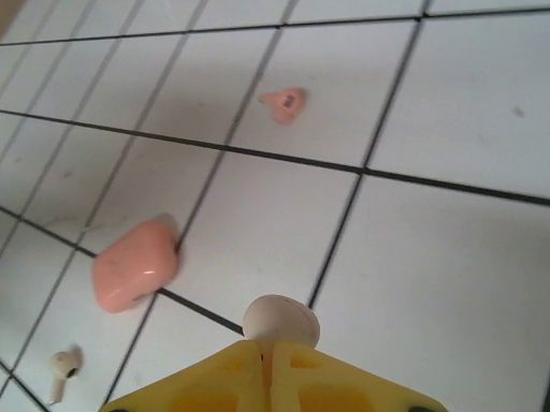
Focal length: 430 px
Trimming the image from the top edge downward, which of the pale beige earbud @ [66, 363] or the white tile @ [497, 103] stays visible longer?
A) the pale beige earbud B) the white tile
A)
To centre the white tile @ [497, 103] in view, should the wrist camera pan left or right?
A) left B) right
B)
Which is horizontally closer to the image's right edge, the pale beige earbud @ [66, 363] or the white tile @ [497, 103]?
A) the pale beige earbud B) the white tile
B)
